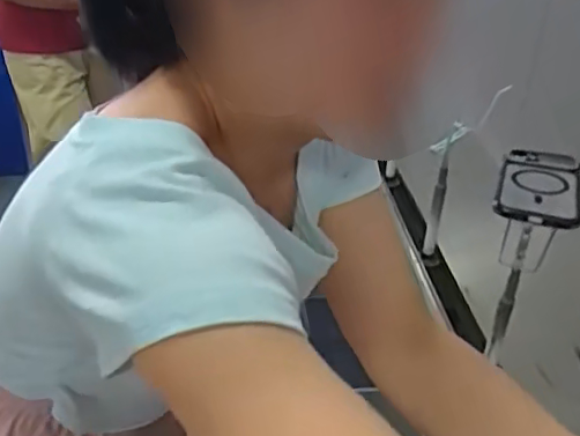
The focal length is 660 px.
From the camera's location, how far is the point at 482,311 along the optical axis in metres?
1.019

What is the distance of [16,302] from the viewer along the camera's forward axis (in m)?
0.467

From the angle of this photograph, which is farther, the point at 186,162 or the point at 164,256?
the point at 186,162

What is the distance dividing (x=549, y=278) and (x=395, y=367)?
1.576 feet

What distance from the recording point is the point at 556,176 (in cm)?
72.8

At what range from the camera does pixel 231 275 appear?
33.7 centimetres

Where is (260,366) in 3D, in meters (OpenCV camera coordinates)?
(-0.014, 0.071, 0.315)

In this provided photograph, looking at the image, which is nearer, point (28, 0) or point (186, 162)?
point (186, 162)

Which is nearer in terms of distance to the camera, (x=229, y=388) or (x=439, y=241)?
(x=229, y=388)

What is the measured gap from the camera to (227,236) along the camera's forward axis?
352 mm

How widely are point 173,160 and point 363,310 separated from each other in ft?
0.932

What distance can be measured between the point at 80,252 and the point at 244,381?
12.9cm

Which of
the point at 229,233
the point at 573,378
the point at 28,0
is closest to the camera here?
the point at 229,233

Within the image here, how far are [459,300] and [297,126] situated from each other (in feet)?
2.239

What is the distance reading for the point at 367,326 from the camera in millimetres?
607

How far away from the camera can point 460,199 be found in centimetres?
103.2

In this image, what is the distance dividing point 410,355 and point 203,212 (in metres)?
0.297

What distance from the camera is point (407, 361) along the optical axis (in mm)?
591

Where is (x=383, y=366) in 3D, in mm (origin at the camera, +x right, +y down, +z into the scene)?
(81, 132, 601)

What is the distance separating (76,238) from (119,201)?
0.120ft

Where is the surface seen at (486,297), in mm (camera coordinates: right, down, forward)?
(287, 118, 1019)

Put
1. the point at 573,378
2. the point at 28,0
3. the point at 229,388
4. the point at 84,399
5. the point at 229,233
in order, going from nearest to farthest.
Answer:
the point at 229,388, the point at 229,233, the point at 84,399, the point at 573,378, the point at 28,0

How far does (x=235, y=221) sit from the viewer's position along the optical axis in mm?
365
